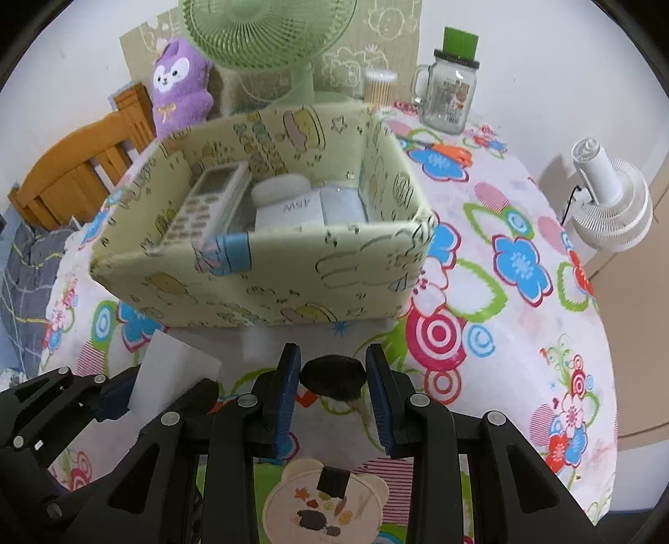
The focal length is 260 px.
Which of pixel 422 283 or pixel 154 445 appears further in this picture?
pixel 422 283

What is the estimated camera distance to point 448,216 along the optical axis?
0.784ft

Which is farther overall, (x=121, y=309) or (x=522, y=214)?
(x=522, y=214)

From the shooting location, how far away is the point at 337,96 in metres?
0.365

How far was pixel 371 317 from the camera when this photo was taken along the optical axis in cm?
17.4

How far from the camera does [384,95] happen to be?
343mm

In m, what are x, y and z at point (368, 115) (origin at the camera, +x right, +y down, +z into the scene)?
(0.031, -0.143, 0.180)

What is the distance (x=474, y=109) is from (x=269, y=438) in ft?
2.102

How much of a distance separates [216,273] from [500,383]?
8.08 inches

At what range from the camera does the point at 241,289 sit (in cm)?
12.8

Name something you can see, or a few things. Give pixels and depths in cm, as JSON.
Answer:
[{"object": "black key", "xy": [333, 377], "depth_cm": 12.2}]

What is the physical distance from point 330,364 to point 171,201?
7.53 inches

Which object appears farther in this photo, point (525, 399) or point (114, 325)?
point (114, 325)

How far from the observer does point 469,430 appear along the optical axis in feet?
0.211

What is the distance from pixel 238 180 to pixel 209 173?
0.119 ft

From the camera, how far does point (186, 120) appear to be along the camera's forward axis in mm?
330

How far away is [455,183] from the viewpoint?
0.879 feet

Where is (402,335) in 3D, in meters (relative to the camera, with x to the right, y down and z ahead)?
(0.051, 0.036, 0.181)
